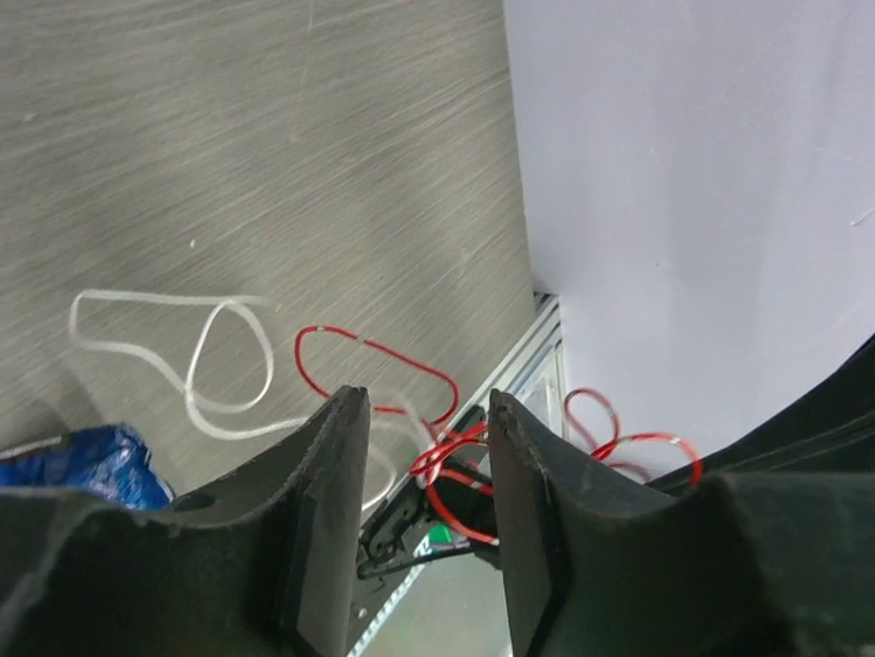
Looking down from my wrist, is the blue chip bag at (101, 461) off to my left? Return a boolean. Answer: true
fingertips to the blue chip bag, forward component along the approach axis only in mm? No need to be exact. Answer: around 25 mm
